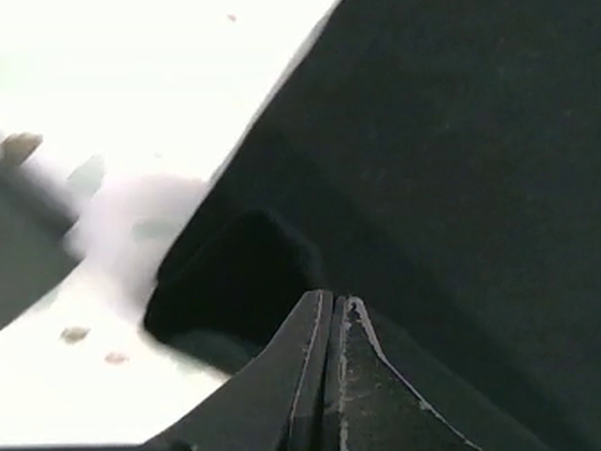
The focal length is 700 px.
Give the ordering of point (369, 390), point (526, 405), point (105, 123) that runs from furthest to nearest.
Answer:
point (526, 405), point (105, 123), point (369, 390)

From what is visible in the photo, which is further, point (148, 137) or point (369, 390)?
point (148, 137)

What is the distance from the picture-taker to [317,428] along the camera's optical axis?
8.3 centimetres

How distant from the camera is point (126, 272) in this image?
0.240 metres

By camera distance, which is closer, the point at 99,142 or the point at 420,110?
the point at 99,142

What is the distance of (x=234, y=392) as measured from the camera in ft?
0.309

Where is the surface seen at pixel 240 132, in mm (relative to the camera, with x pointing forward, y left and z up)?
(245, 20, 33)

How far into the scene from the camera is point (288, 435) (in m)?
0.080

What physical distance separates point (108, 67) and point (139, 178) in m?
0.037

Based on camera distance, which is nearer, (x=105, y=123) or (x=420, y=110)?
(x=105, y=123)

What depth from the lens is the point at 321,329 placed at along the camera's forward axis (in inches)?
4.74

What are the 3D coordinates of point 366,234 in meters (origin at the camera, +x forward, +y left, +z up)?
(0.269, -0.026, -0.003)

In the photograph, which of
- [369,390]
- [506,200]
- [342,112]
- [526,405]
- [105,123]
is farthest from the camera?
[526,405]

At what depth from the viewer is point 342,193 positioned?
0.860 feet

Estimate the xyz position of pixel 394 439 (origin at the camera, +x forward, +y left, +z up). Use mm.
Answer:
(77, -10, -23)

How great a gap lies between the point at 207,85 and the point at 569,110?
0.531 ft

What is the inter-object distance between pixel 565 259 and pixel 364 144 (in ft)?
0.396

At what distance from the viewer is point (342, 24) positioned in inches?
9.85

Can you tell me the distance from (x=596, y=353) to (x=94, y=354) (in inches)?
9.22

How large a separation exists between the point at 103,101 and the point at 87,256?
0.164ft

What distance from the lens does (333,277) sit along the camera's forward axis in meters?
0.267

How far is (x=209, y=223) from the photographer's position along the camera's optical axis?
246 millimetres

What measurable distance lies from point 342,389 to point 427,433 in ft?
0.061
